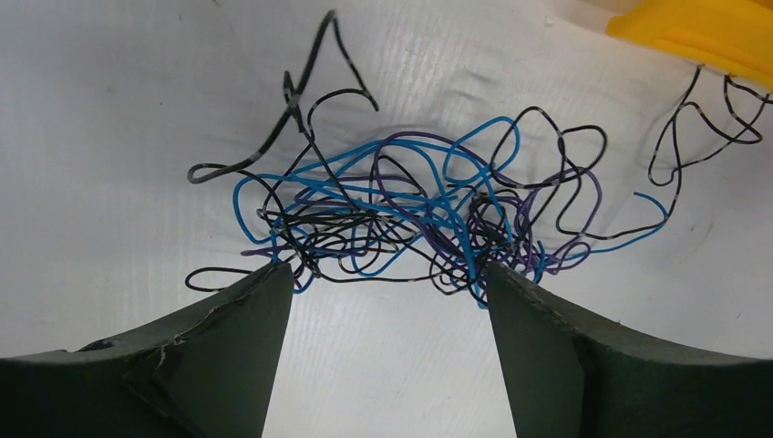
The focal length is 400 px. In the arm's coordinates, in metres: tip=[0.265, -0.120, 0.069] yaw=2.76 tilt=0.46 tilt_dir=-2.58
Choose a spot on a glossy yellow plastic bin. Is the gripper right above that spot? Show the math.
Glossy yellow plastic bin: pixel (715, 32)
Going straight down, the gripper lands at: (362, 216)
Error right in the image ~ 0.126 m
Error up in the image ~ 0.080 m
Image right, in the arm's axes = (cos(yaw), sin(yaw)) = (cos(2.76), sin(2.76)) = (-0.928, 0.372)
Image up, in the arm's axes = (-sin(yaw), cos(yaw)) = (-0.372, -0.928)
Move = error right * image right + error up * image up = 0.126 * (-0.928, 0.372) + 0.080 * (-0.372, -0.928) = (-0.147, -0.027) m
New position = tip + move = (0.265, -0.120) + (-0.147, -0.027) = (0.118, -0.147) m
Length of the move = sqrt((-0.147)**2 + (-0.027)**2) = 0.149 m
Lined up (within 0.02 m)? 0.149 >= 0.02, so no
